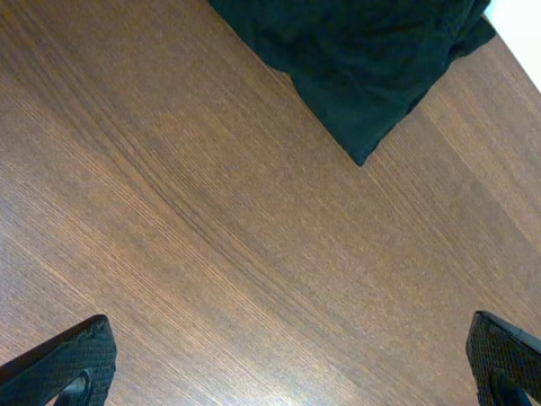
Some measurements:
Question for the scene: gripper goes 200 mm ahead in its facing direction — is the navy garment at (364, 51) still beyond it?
Yes.

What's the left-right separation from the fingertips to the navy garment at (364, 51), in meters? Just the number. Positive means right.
+0.066

